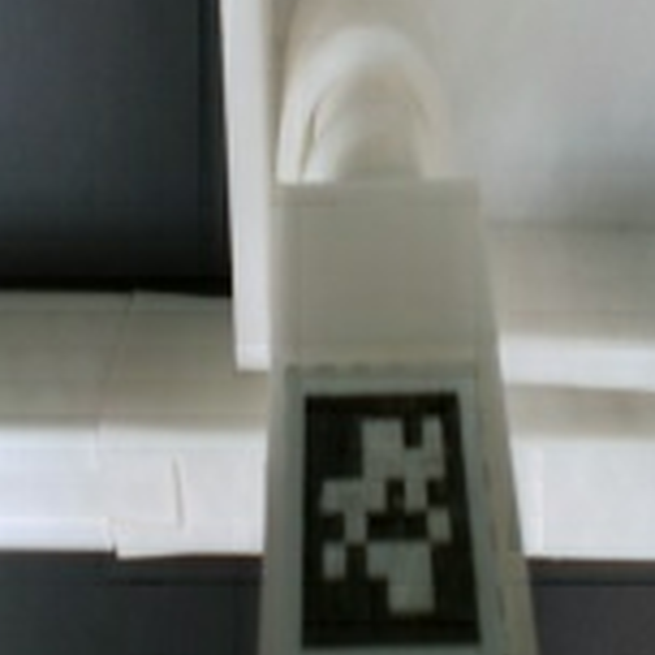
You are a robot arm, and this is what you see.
Which one is less deep in the scene, the spot at [635, 170] or the spot at [536, 609]? Answer in JSON.
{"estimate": "spot at [635, 170]"}
what is distance of the spot at [601, 144] to the camera
In cm, please. Answer in JSON.
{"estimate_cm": 15.0}
What's the as-the-crow-flies distance from the spot at [131, 2] to the spot at [148, 239] (cm)? Answer in JSON.
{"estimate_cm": 3.2}
How far does the camera sit from the spot at [605, 144] (cm)? Answer in JSON.
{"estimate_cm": 15.0}
Quick check: how far is the spot at [601, 144] from the spot at [536, 609] (cm)? Answer in JSON.
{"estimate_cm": 8.8}
What's the spatial distance between the spot at [183, 381] and the spot at [635, 170] (cm)? Answer in JSON.
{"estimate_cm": 10.4}
